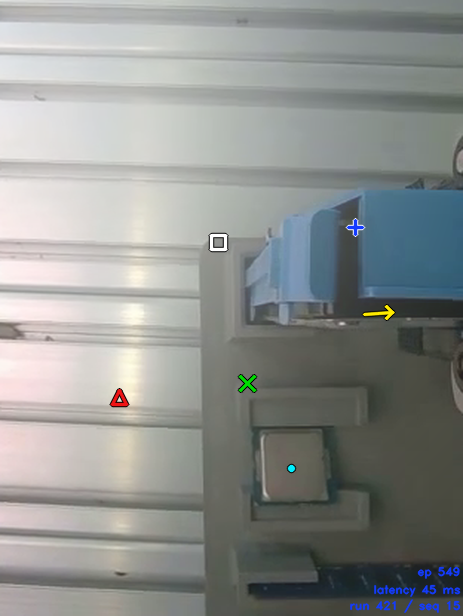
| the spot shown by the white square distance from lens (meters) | 0.284 |
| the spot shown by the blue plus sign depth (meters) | 0.116 |
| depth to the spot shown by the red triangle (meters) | 0.286 |
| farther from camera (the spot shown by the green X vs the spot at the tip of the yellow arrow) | spot shown by the green X |
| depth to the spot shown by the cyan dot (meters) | 0.269 |
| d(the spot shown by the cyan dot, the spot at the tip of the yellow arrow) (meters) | 0.166 |
